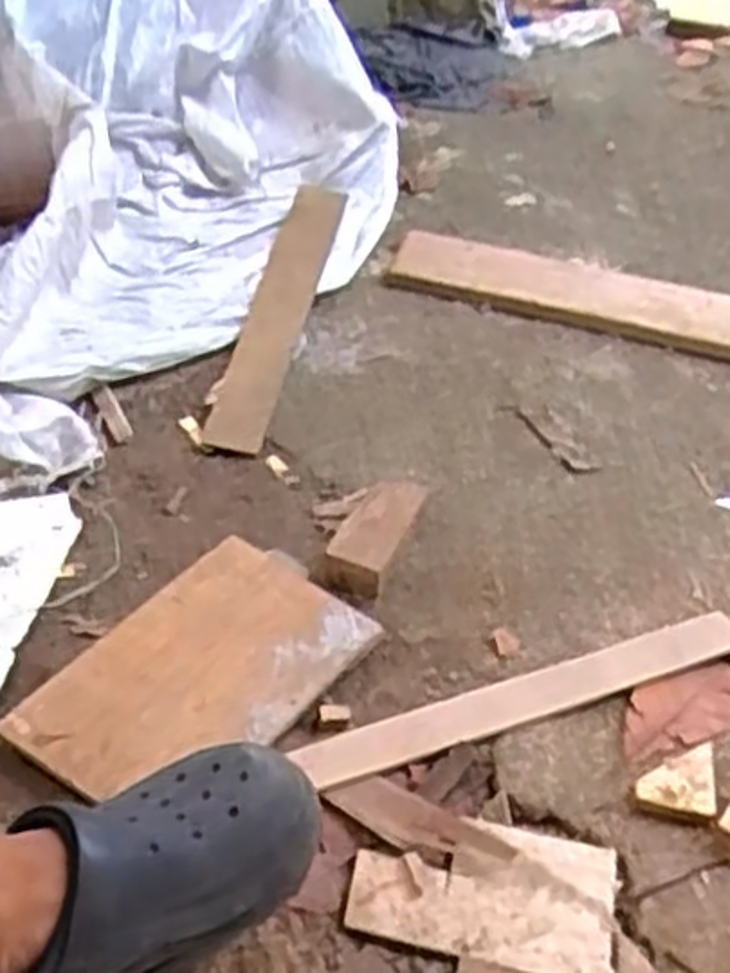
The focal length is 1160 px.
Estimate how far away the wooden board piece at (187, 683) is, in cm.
92.3
